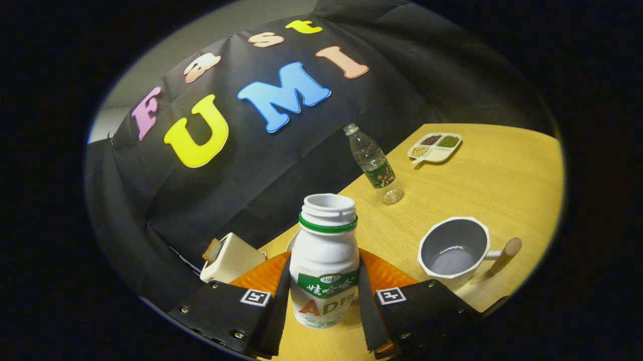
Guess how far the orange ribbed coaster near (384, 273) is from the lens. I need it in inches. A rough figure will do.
Around 4in.
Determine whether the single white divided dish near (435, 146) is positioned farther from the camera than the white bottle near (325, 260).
Yes.
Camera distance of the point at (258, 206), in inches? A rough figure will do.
Around 23in.
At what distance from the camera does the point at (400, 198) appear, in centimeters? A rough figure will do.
Around 38cm.
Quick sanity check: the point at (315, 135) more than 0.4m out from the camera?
Yes.
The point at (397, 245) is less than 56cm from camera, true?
Yes.
